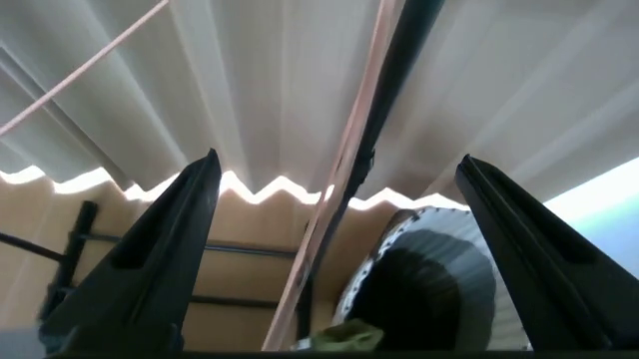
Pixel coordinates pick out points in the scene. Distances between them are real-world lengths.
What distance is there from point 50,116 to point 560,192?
129.5 cm

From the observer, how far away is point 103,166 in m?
0.885

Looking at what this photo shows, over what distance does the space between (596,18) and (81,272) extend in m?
1.348

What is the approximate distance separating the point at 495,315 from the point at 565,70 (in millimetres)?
546

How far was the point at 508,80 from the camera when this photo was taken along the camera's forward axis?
700 millimetres

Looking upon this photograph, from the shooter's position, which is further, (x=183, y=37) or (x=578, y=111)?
(x=578, y=111)

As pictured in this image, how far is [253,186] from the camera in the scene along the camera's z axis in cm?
105.4

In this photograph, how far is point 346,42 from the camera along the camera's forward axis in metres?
0.551

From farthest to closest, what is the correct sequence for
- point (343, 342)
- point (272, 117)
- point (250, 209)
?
point (250, 209)
point (272, 117)
point (343, 342)

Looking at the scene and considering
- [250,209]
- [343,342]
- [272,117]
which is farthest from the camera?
[250,209]

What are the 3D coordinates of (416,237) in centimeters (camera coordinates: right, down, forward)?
(25.6, 15.1, 84.0)

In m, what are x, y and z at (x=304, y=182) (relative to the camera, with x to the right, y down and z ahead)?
(-0.049, 0.010, 1.100)

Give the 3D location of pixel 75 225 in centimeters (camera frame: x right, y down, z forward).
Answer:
(-73.0, 13.8, 95.8)

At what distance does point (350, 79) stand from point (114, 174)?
74.3 cm

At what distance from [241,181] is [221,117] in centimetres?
36.2

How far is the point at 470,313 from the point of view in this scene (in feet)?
2.642

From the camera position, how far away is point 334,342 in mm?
498

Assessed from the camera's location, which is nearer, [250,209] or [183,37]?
[183,37]

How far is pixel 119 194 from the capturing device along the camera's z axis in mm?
1012

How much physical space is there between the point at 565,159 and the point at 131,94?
1.041m

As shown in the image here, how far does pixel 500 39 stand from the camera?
0.587 metres

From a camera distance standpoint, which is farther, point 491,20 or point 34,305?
point 34,305

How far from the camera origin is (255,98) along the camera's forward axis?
0.676 meters
